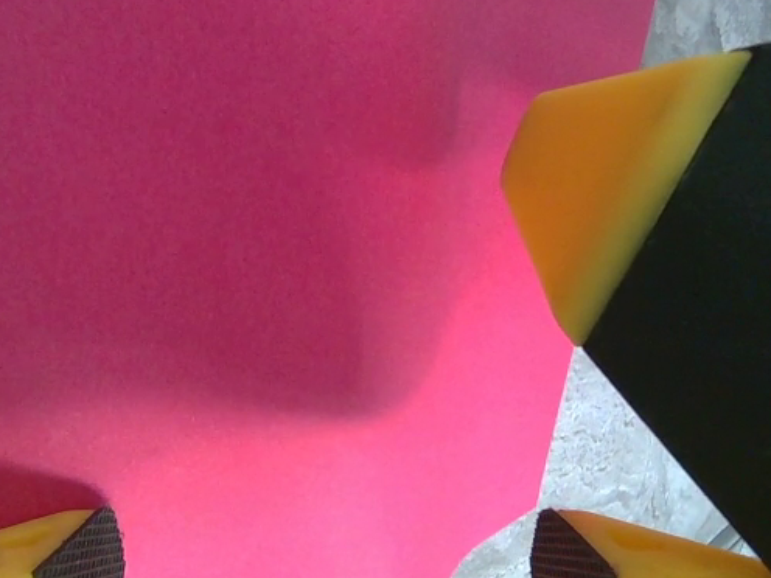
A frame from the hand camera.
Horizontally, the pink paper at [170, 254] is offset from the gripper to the left.
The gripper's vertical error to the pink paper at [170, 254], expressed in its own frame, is 4.3cm up.
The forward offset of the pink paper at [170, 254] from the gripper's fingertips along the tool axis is 1.1cm.
